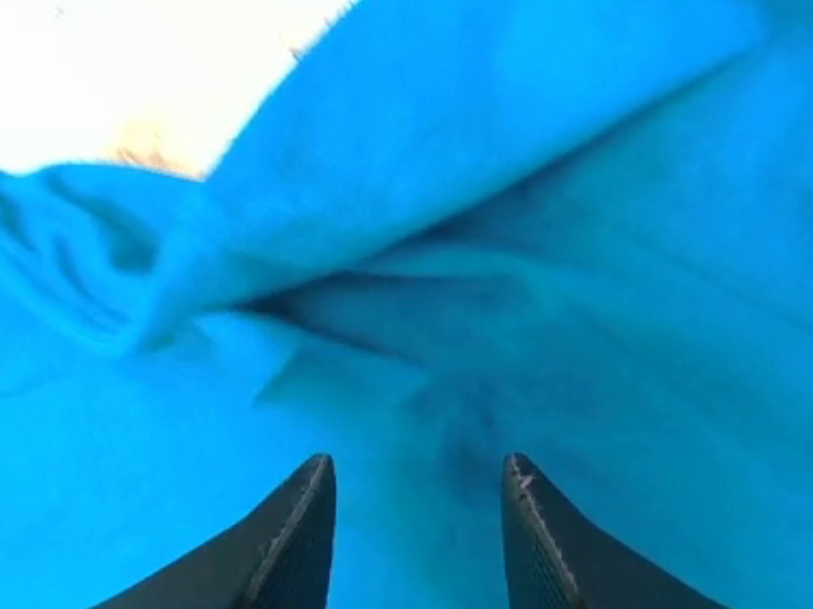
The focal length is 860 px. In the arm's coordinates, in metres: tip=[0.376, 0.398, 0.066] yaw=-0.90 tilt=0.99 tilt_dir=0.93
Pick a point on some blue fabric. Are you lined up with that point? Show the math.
Blue fabric: pixel (690, 187)
Spot straight below the gripper: (477, 466)
Offset right in the picture ≈ 0.045 m
Offset up in the picture ≈ 0.054 m
Picture right, in the arm's axes = (cos(yaw), sin(yaw)) = (cos(-0.90), sin(-0.90)) = (0.622, -0.783)
Picture up, in the arm's axes = (-sin(yaw), cos(yaw)) = (0.783, 0.622)
Move = offset right · picture right + offset up · picture up = 0.045 · (0.622, -0.783) + 0.054 · (0.783, 0.622) = (0.070, -0.002) m
Goal = tip + move = (0.376, 0.398) + (0.070, -0.002) = (0.446, 0.396) m
Distance to move = √(0.070² + (-0.002)²) = 0.070 m
Lined up (within 0.02 m)? 0.070 ≥ 0.02, so no
